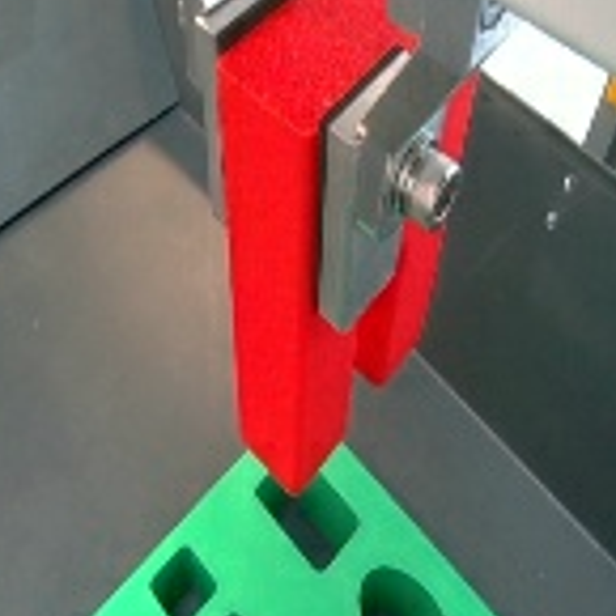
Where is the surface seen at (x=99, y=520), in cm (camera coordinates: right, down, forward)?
(-13.0, 10.0, 40.2)

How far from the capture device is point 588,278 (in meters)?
0.380

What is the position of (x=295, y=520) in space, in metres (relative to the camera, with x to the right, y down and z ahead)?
(-0.008, 0.101, 0.413)

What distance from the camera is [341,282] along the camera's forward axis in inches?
5.28

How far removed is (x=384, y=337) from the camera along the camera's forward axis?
7.52 inches

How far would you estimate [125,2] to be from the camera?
57.1cm

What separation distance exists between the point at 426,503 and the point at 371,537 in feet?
0.262

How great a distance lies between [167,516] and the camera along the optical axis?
408 millimetres

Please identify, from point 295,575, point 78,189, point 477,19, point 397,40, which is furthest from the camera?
point 78,189

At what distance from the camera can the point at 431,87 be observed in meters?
0.115

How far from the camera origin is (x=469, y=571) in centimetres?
40.8

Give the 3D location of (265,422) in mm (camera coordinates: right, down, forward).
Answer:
(-11, 23, 175)

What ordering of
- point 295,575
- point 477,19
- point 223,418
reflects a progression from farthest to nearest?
point 223,418 > point 295,575 > point 477,19

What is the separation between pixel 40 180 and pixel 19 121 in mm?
38

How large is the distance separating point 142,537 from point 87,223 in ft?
0.696

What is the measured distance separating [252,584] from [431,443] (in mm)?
161

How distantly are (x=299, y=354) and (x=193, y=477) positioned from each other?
0.951 feet

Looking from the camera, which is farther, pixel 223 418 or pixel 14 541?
pixel 223 418

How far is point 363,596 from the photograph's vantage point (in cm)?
36.6

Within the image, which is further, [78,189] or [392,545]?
[78,189]

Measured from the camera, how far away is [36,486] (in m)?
0.409

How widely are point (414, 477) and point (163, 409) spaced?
17.1 centimetres
